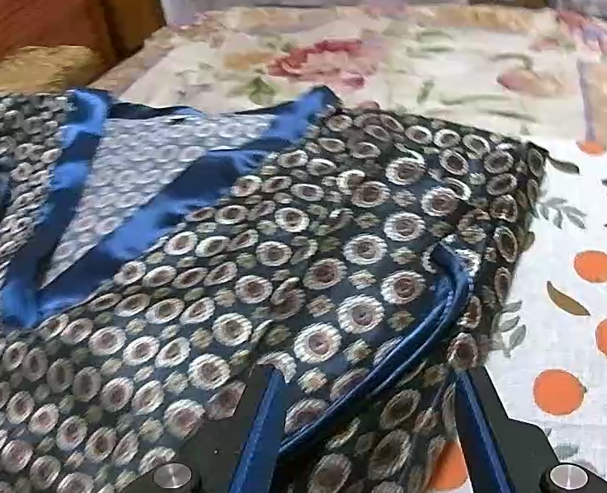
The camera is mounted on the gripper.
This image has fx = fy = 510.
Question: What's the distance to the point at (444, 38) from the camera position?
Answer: Seen from the camera, the point at (444, 38) lies at a depth of 1.053m.

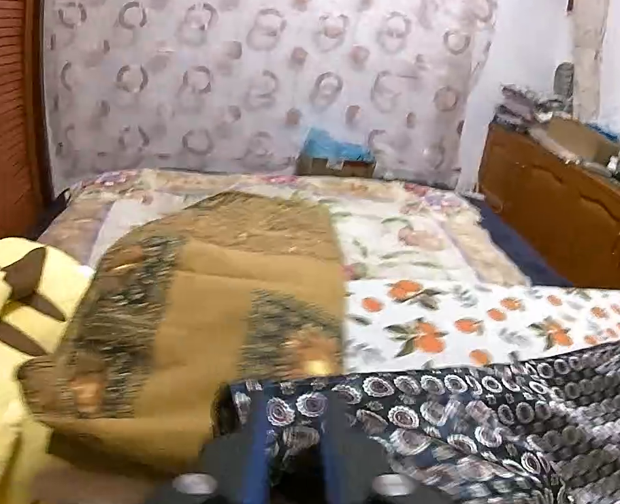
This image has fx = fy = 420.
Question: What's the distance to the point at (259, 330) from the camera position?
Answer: Seen from the camera, the point at (259, 330) lies at a depth of 0.234m.

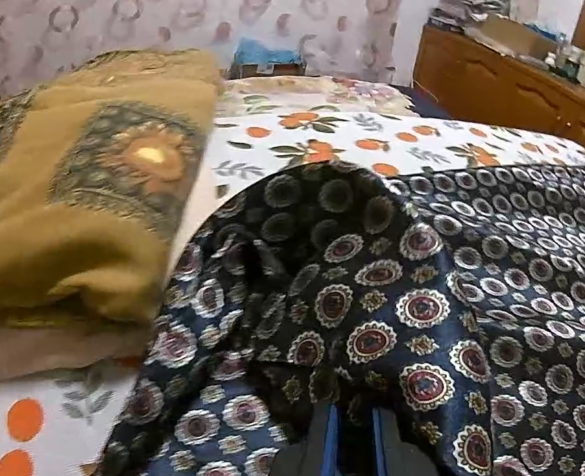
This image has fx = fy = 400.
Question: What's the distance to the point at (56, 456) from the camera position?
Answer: Seen from the camera, the point at (56, 456) lies at a depth of 0.115m.

